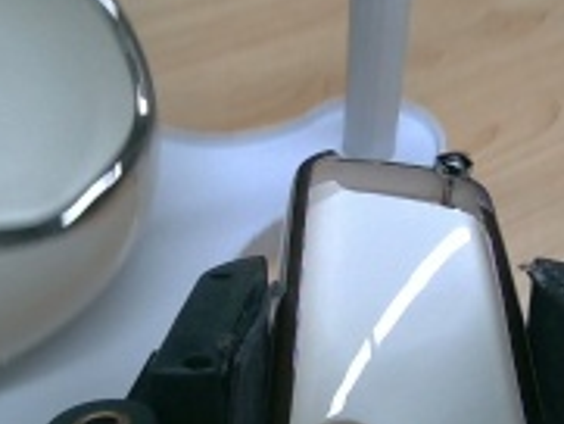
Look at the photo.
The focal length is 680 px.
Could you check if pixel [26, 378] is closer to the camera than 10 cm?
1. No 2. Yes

1.

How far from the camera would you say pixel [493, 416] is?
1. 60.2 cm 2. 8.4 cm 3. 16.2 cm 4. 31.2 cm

2.

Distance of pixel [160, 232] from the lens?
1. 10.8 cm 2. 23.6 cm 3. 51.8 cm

2.

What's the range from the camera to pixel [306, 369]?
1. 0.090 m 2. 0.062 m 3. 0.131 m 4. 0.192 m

1.

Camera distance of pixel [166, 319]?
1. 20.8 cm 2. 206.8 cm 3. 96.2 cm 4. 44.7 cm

1.

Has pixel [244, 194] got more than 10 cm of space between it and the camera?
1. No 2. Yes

2.

